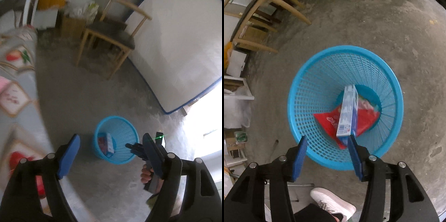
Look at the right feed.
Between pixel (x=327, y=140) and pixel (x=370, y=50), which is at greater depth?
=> pixel (x=370, y=50)
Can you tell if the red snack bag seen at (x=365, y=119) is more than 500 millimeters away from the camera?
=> no
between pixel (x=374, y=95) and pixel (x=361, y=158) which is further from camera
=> pixel (x=374, y=95)
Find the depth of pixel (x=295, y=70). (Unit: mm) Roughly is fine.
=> 530 millimeters
